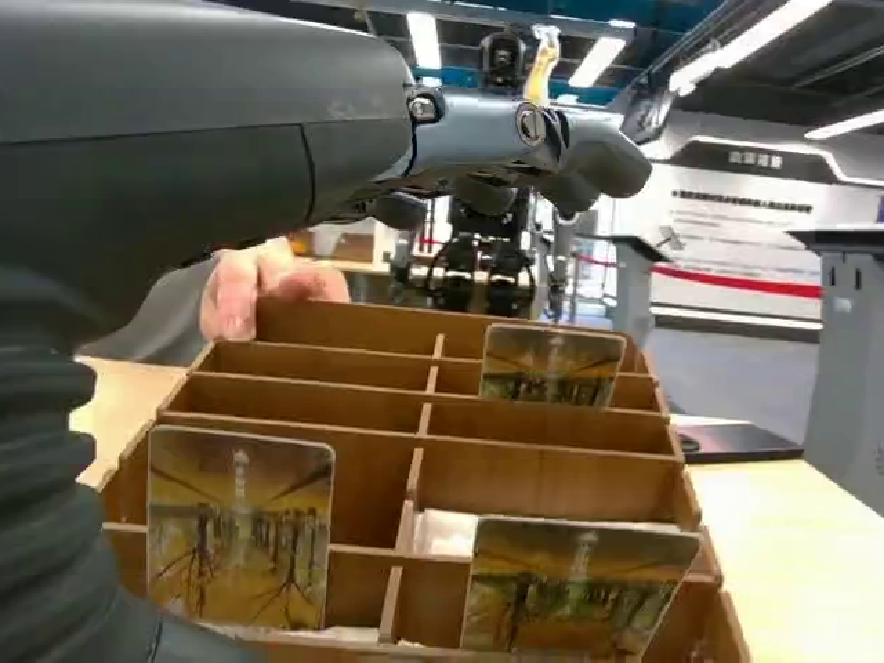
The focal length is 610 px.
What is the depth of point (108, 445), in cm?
42.7
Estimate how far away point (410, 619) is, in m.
0.189
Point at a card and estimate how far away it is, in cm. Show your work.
Location: (238, 486)
Opposite edges: (148, 522), (328, 535)
Span in pixels = √((328 - 148)² + (535 - 522)²) = 180 px
Physical span ≈ 5.4 cm
Depth = focal length · physical span / span in pixels = 610 · 5.4 / 180 = 18.3 cm
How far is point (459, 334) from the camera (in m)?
0.306
